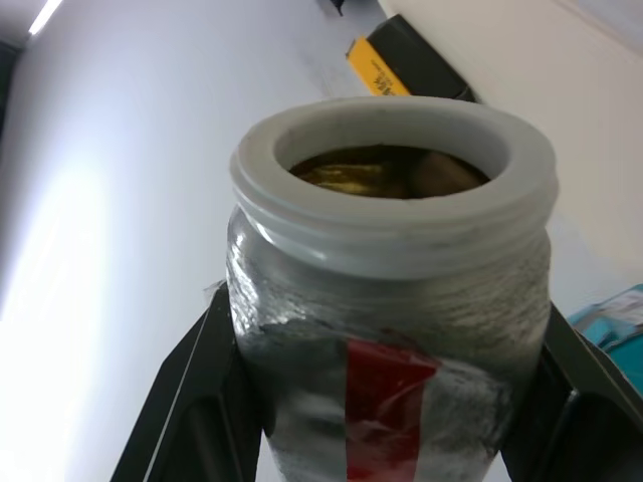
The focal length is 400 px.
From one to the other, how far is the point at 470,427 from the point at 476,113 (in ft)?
0.162

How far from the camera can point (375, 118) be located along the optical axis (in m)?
0.064

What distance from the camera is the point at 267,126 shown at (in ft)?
0.200

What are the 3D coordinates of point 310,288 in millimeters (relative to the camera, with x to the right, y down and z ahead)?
(-1, 6, 53)

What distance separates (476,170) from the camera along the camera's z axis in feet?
0.209

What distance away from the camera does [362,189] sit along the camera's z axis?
0.225ft

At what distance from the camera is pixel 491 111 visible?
62mm

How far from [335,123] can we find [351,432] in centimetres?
4.9

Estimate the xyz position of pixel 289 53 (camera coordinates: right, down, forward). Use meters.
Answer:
(-0.064, -0.385, 0.790)

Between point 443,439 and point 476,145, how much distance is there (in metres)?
0.046

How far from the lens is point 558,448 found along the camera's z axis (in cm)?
6.0

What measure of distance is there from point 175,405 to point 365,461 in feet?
0.105

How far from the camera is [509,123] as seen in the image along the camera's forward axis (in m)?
0.060

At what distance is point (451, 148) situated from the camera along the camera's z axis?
64mm

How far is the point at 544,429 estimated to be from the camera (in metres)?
0.061

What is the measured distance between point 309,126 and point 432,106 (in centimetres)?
2.0

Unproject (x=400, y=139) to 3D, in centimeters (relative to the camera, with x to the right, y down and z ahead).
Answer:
(1.3, -1.8, 6.6)
